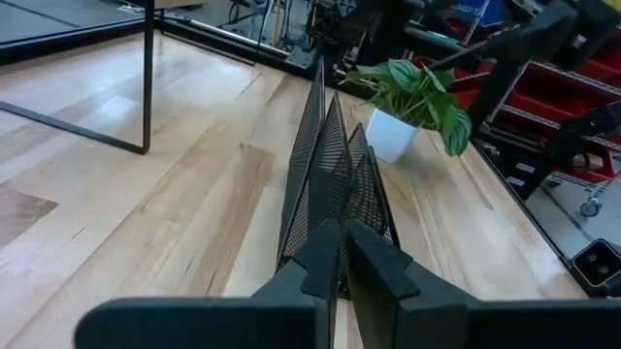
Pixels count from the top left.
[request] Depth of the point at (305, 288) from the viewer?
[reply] approx. 6.1 cm
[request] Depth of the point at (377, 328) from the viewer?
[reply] approx. 7.0 cm
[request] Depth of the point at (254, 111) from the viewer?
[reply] approx. 44.2 cm
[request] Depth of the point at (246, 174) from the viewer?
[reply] approx. 32.5 cm
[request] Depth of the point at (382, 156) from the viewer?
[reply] approx. 50.4 cm
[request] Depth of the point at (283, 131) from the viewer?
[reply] approx. 42.2 cm
